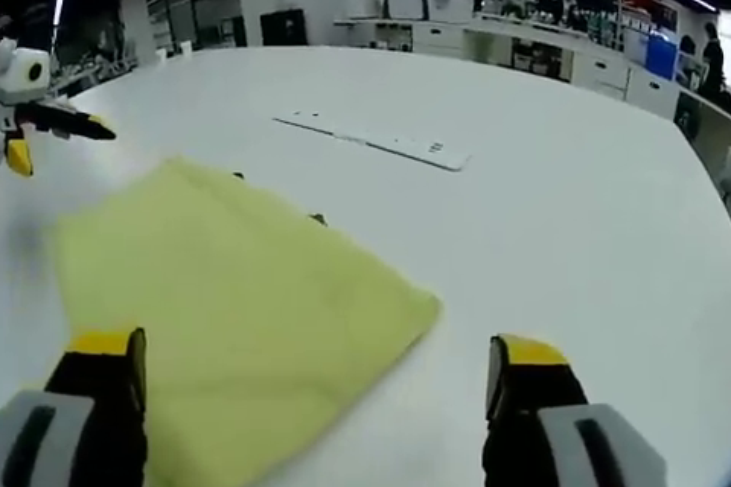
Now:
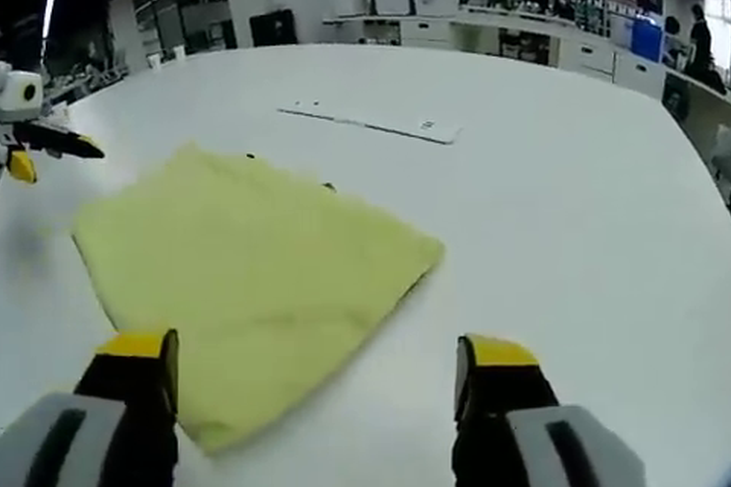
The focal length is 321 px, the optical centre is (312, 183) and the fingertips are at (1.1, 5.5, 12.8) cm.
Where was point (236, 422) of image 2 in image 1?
out of view
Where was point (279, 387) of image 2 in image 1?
[246, 457]
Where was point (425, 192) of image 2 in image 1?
[426, 232]
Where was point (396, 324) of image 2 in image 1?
[380, 391]
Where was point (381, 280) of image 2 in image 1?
[364, 344]
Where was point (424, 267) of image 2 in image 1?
[414, 334]
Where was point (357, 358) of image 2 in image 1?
[334, 428]
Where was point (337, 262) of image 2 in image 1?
[317, 318]
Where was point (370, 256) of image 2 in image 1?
[355, 314]
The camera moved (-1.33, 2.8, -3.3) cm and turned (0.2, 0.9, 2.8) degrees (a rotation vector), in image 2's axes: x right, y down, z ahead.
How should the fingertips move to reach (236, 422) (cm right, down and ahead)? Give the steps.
In image 1: out of view, so can't triangulate
Depth ≈ 13.0 cm
Right of the camera ≈ -4.0 cm
Down from the camera ≈ 12.5 cm
Offset = (right, down, depth) − fingertips = (-4.0, 12.5, 13.0) − (1.1, 5.5, 12.8) = (-5.1, 7.0, 0.2) cm
Would the fingertips close on that exact spot? no
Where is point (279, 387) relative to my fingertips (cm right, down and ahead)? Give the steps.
In image 1: (246, 457)
Lens distortion: too large to triangulate
Depth ≈ 14.7 cm
Right of the camera ≈ -1.8 cm
Down from the camera ≈ 11.0 cm
Offset = (right, down, depth) − fingertips = (-1.8, 11.0, 14.7) − (1.1, 5.5, 12.8) = (-2.9, 5.5, 1.9) cm
Would the fingertips close on that exact spot? no
